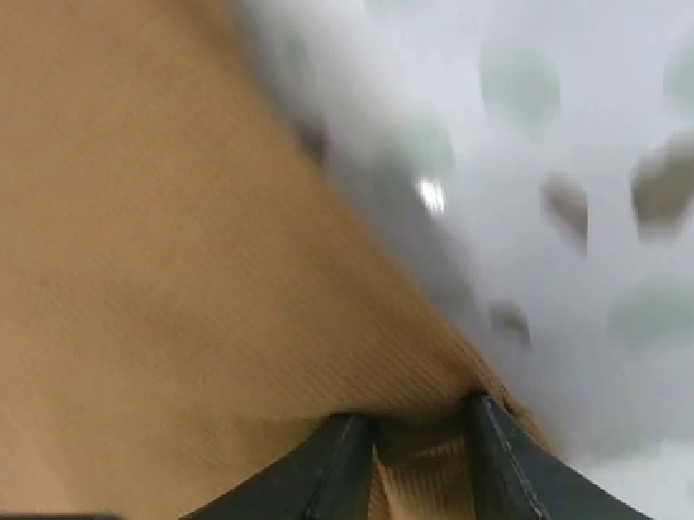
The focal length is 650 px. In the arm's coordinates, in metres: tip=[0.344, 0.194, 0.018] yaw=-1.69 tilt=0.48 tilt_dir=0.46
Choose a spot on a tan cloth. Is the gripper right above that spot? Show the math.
Tan cloth: at (134, 293)
Spot straight below the gripper: (418, 410)
Error right in the picture ≈ -0.057 m
Error up in the picture ≈ 0.029 m
Picture right, in the arm's axes = (cos(yaw), sin(yaw)) = (cos(-1.69), sin(-1.69)) = (-0.119, -0.993)
Picture up, in the arm's axes = (-sin(yaw), cos(yaw)) = (0.993, -0.119)
Move = error right · picture right + error up · picture up = -0.057 · (-0.119, -0.993) + 0.029 · (0.993, -0.119) = (0.036, 0.053) m
Target = tip + move = (0.344, 0.194) + (0.036, 0.053) = (0.380, 0.247) m
Distance to move = √(0.036² + 0.053²) = 0.064 m
Lined up (within 0.02 m)? 0.064 ≥ 0.02, so no
